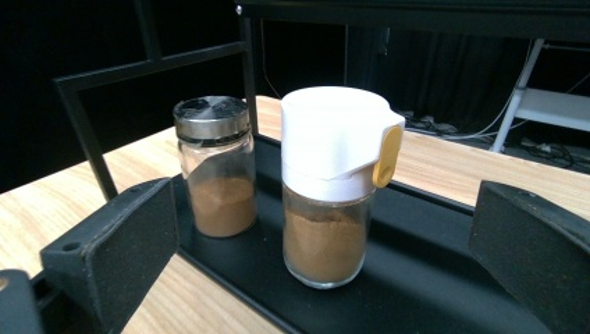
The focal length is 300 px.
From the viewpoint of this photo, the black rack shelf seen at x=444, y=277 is 7.7 in away.
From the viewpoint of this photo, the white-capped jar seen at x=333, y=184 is 5.8 in away.
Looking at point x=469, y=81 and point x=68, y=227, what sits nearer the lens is point x=68, y=227.
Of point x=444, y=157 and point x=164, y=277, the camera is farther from point x=444, y=157.
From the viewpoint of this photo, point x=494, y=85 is 67.3 in away.
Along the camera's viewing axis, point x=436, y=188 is 11.2 in out.
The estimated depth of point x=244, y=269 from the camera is 7.9 in.
